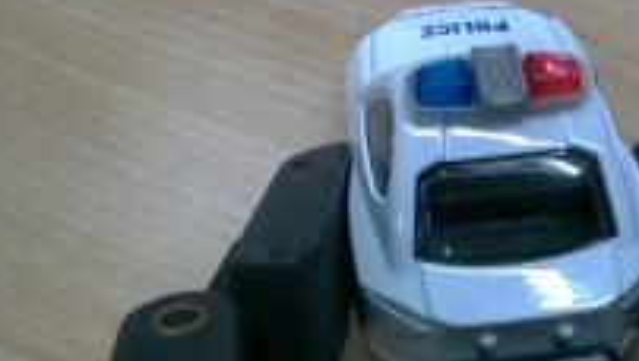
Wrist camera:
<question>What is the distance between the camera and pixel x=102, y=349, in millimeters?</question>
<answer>Pixel x=102, y=349 sits about 119 millimeters away.</answer>
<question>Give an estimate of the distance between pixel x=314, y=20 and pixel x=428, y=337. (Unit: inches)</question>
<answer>Best guess: 3.2 inches.</answer>
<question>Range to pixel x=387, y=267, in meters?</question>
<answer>It's about 0.073 meters away.</answer>
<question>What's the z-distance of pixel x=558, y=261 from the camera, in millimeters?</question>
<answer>Close to 70 millimeters.</answer>
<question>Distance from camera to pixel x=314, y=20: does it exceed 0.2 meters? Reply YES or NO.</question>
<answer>NO.</answer>
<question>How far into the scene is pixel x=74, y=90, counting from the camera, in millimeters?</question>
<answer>Pixel x=74, y=90 sits about 139 millimeters away.</answer>
